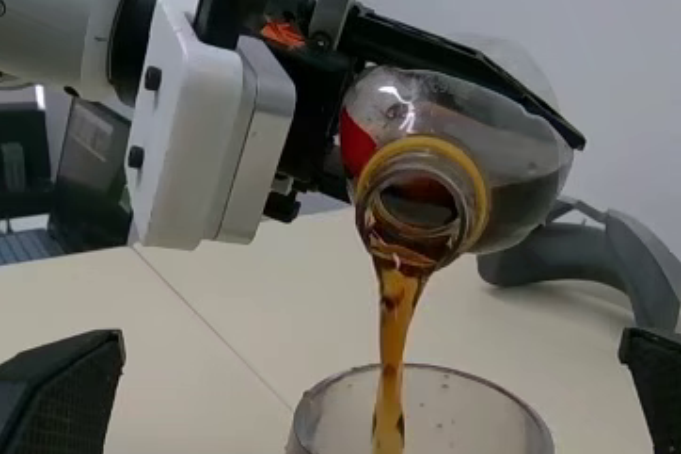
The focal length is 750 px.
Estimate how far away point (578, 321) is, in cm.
57.6
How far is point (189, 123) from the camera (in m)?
0.16
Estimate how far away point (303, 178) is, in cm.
21.3
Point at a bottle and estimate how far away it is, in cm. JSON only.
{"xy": [456, 170], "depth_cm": 16.7}
